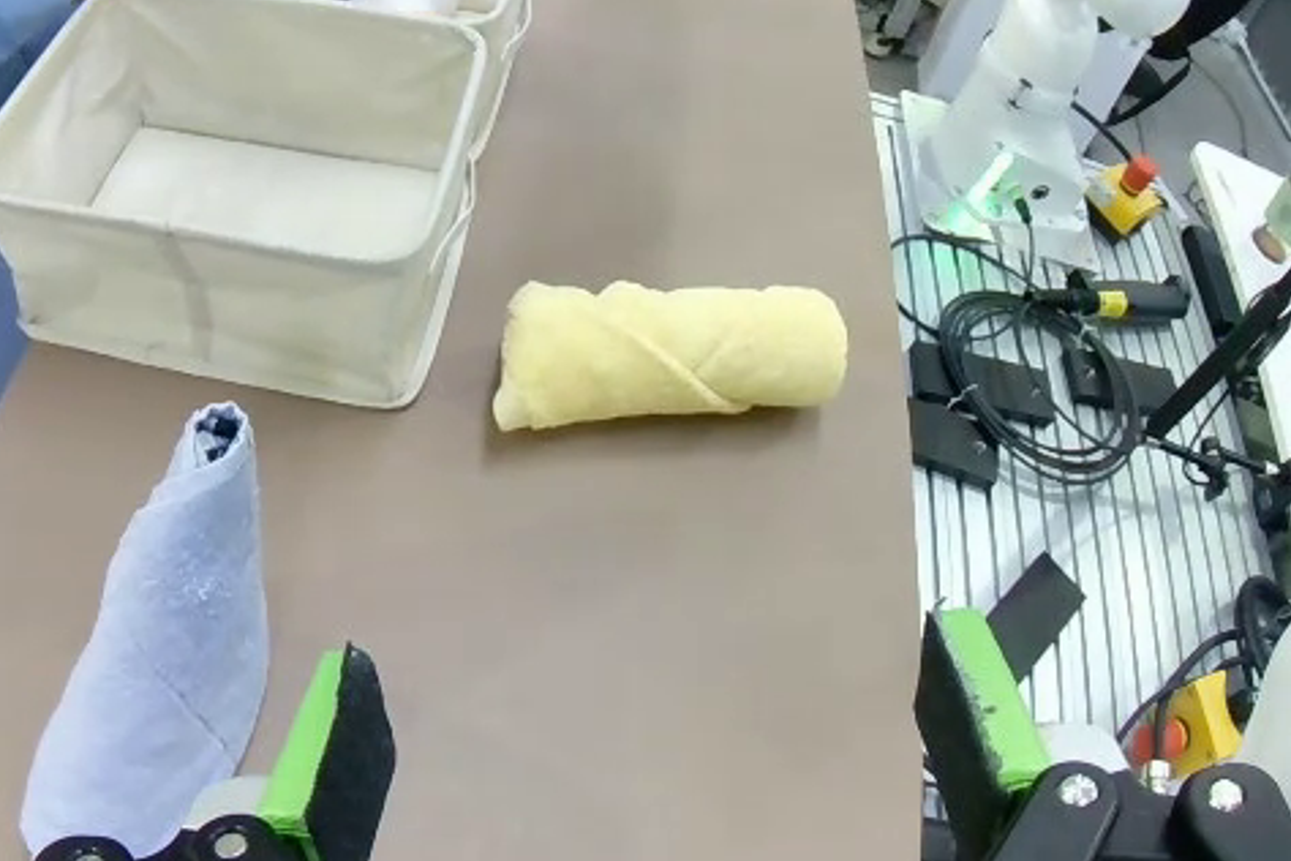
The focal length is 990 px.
would the yellow roll at (625,352) be more than 5 in across
Write 1 for yes and 0 for no.
0
Find the distance between the yellow roll at (625,352) and the camera. Measure in inches. Leave out the unit.
22.6
